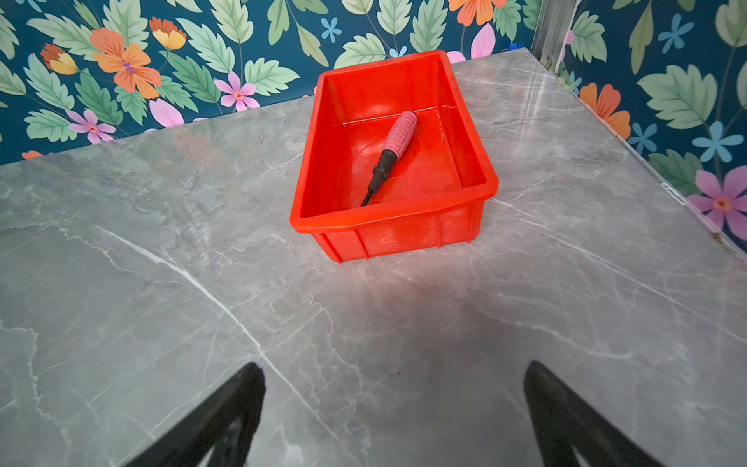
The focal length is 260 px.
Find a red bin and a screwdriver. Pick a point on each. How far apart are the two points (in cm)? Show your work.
Red bin: pixel (396, 234), depth ≈ 18.8 cm
Screwdriver: pixel (394, 145), depth ≈ 25.2 cm
Gap in the image plane ≈ 7.8 cm
Depth gap = 25.2 − 18.8 = 6.4 cm
Distance = √(gap in the image plane² + depth gap²) = √(7.8² + 6.4²) = 10.1 cm
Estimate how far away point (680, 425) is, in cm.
12.9
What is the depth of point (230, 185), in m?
0.29
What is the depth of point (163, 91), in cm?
38.7
